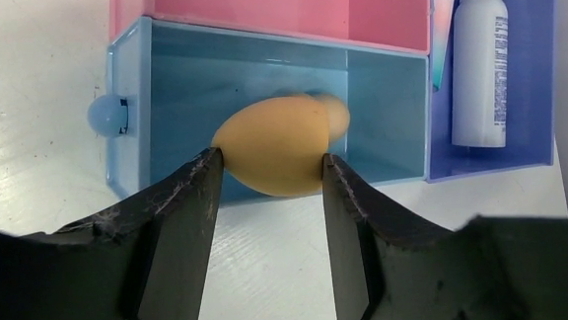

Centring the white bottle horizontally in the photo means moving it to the left.
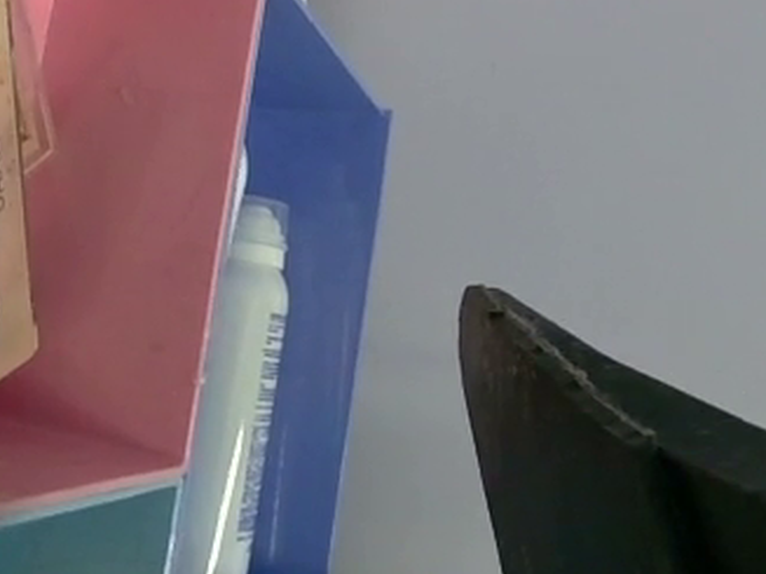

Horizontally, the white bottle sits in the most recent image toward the left.
